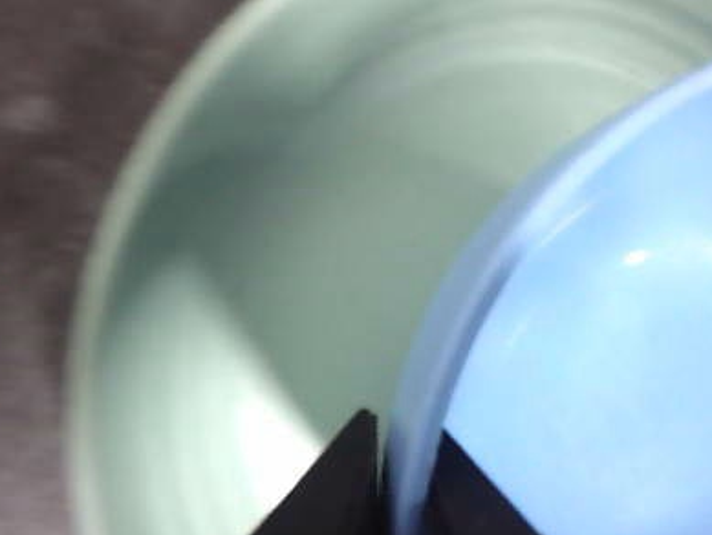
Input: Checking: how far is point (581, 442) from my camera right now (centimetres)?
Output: Roughly 14.8 cm.
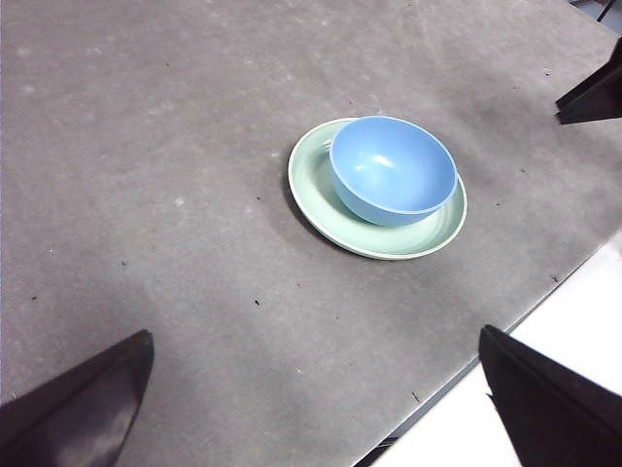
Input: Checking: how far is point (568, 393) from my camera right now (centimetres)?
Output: Roughly 8.4 cm.
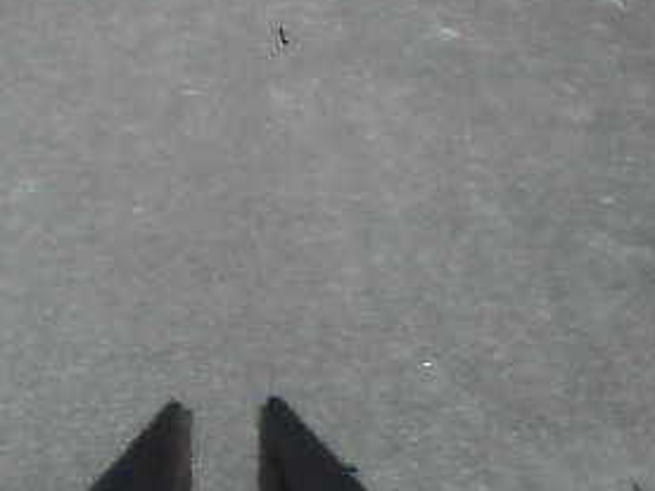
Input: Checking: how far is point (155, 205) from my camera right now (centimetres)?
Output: Roughly 35.8 cm.
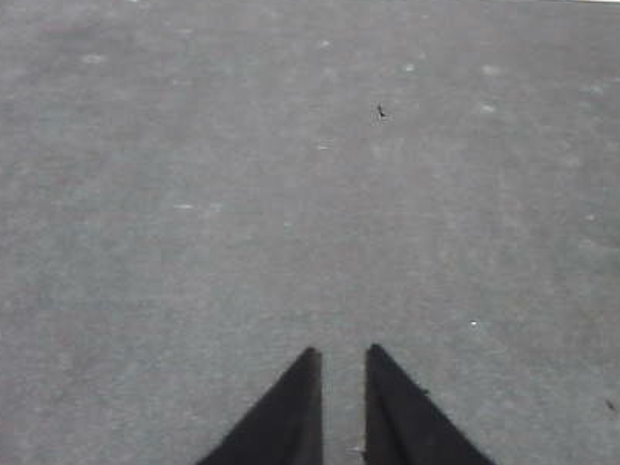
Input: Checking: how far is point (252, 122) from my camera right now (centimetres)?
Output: Roughly 44.9 cm.
